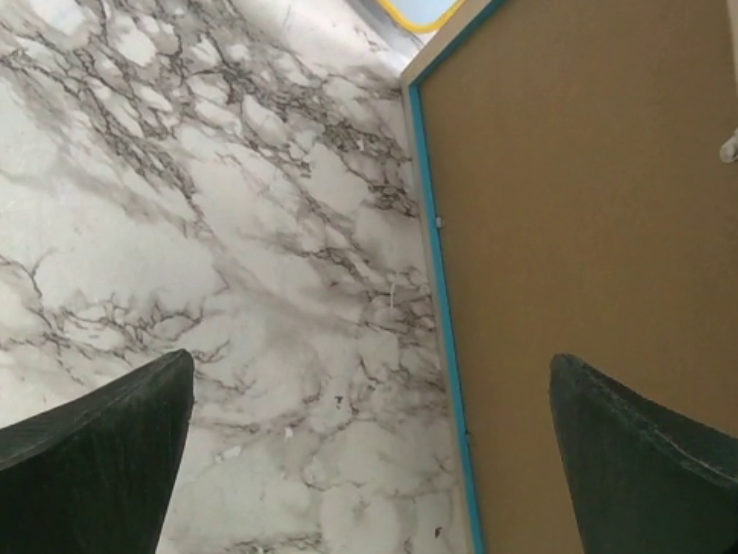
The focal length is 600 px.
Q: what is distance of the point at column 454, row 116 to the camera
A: Roughly 42.0 centimeters
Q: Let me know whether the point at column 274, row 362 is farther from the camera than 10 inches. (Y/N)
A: Y
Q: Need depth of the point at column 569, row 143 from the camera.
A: Roughly 30.5 centimeters
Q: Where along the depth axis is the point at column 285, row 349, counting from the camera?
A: Roughly 41.1 centimeters
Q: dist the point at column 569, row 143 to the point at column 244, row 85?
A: Roughly 22.3 centimeters
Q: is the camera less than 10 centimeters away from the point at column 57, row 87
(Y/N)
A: N
